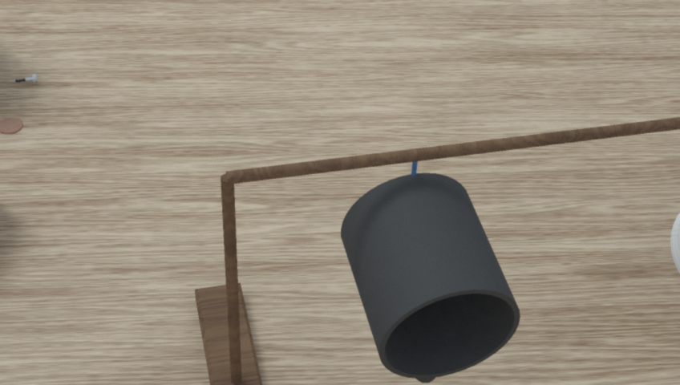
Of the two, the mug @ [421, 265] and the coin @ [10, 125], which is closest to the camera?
the mug

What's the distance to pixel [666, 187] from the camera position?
786 mm

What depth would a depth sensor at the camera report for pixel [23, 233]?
724 mm

